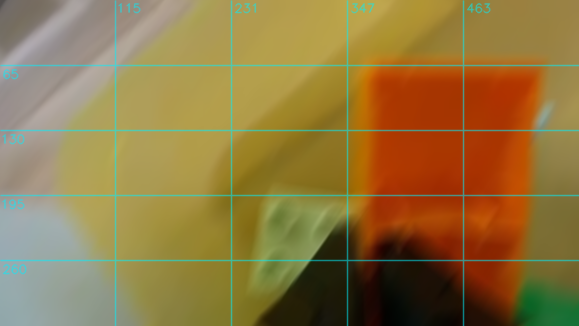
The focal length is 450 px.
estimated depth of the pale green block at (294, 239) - 14.9cm.
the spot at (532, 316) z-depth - 12.1cm.
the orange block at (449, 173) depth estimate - 10.1cm.
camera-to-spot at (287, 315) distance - 6.3cm.
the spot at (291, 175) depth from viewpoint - 17.0cm.
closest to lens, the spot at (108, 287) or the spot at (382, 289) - The spot at (382, 289).
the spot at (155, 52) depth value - 18.8cm.
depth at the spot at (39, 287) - 19.2cm.
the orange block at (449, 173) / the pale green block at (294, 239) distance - 6.4cm.
